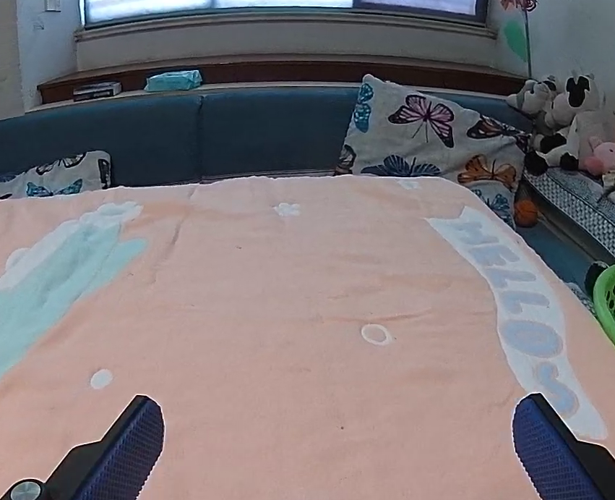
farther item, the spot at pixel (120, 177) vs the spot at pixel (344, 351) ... the spot at pixel (120, 177)
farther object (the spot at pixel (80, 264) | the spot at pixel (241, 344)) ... the spot at pixel (80, 264)
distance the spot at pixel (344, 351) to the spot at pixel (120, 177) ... 4.1 ft
